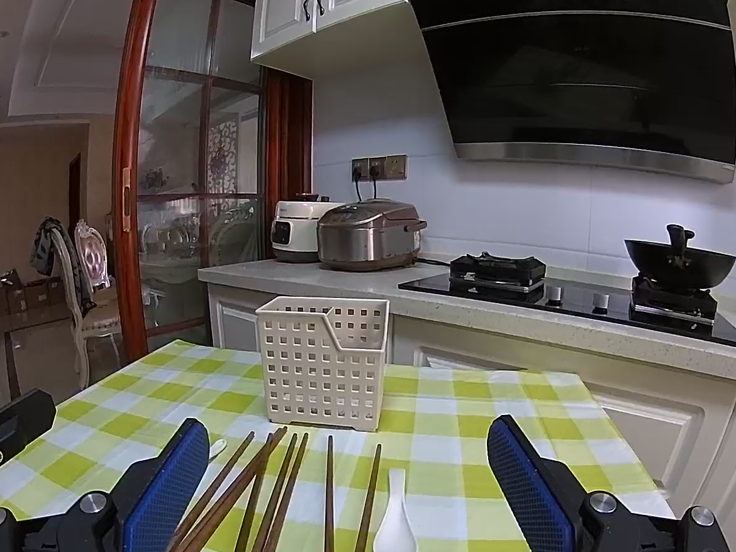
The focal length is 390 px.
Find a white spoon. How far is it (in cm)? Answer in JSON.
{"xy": [396, 549], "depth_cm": 26.2}
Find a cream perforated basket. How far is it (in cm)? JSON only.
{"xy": [323, 348], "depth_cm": 43.5}
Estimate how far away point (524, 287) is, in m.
0.833
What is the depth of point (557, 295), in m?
0.691
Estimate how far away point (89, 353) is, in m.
2.067
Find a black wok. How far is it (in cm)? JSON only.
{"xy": [676, 266], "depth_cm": 57.2}
